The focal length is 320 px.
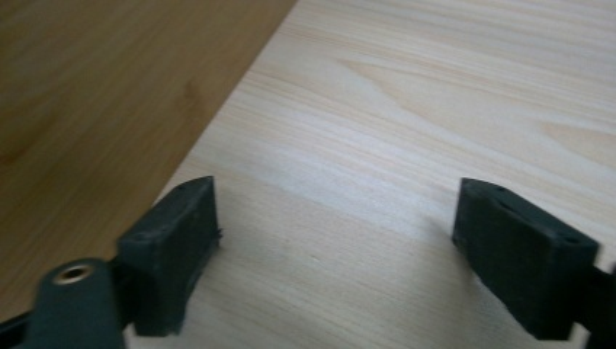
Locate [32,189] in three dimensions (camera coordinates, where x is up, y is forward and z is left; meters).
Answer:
(-0.003, 0.068, 0.059)

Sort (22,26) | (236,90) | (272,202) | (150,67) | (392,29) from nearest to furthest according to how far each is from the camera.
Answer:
(22,26)
(150,67)
(272,202)
(236,90)
(392,29)

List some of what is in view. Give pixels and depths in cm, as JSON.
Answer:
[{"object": "brown box wall", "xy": [109, 109], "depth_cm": 7.9}]

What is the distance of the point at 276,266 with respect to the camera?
3.88 inches

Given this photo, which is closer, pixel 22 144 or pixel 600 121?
pixel 22 144

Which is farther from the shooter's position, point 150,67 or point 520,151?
point 520,151

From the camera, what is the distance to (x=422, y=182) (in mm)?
113

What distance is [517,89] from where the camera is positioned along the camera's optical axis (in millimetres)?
136

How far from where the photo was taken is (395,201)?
0.11 meters

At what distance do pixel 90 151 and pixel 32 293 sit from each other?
1.43 inches

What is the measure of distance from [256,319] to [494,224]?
0.223 feet

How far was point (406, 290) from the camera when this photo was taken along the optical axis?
0.312 feet

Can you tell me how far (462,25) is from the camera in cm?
15.7

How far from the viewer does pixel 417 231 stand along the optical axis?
104 mm

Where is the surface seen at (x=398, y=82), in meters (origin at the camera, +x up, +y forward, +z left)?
(0.040, 0.138, -0.040)

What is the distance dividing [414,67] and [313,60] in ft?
0.15

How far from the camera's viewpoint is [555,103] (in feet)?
0.43
